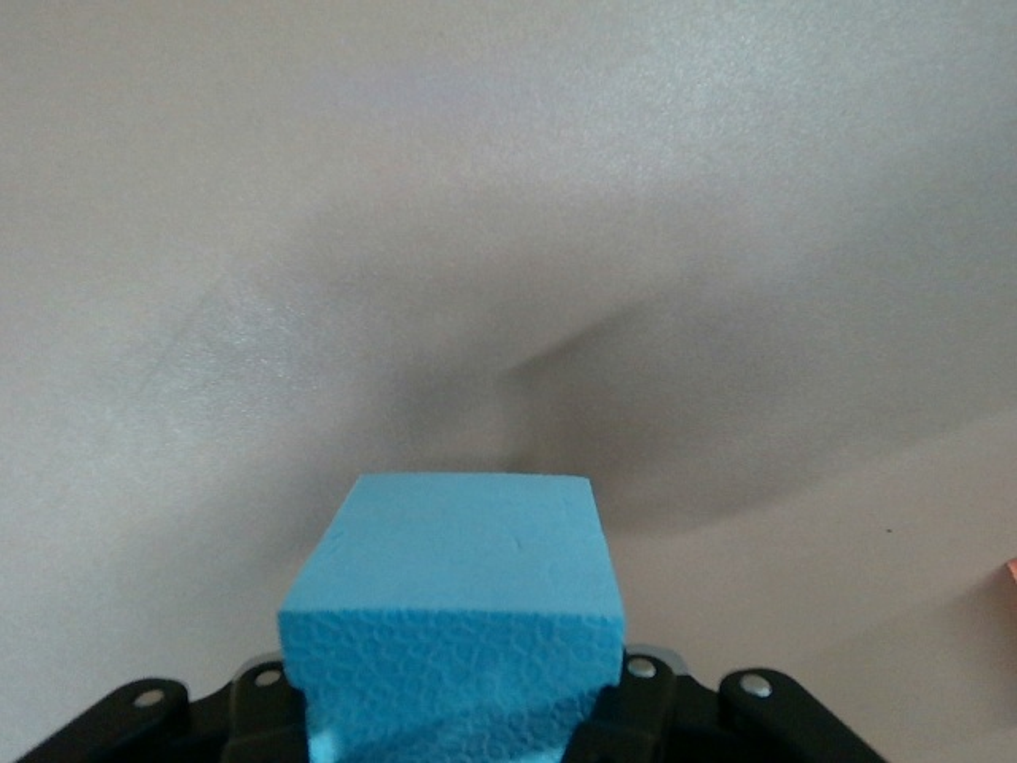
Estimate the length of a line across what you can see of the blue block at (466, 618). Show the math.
Real size ≈ 5.7 cm
Edge pixels: (278, 618), (623, 618)
Apparent size = 623 − 278 = 345 px
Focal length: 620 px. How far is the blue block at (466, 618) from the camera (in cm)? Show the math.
Depth = focal length × real size / apparent size = 620 × 5.7 / 345 = 10.2 cm
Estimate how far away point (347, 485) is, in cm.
22.1
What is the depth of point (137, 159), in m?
0.194
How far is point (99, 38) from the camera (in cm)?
18.4
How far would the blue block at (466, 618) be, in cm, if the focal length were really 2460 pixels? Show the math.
Depth = focal length × real size / apparent size = 2460 × 5.7 / 345 = 40.6 cm
